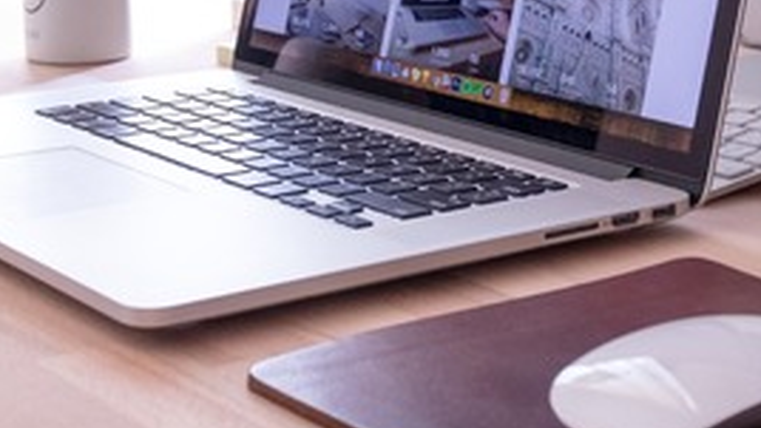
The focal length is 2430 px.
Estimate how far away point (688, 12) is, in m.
0.892
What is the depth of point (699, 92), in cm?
88.1
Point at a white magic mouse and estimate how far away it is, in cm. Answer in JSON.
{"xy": [719, 381], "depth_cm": 67.4}
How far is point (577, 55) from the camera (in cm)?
92.5
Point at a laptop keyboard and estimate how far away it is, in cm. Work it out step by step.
Position in the image: (299, 154)
Opposite edges: (44, 109), (560, 188)
Size in pixels = sqrt((560 - 44)^2 + (188 - 109)^2) = 522 px
True size: about 19.8 cm
Distance from the camera = focal length * true size / size in pixels = 2430 * 19.8 / 522 = 92.2 cm
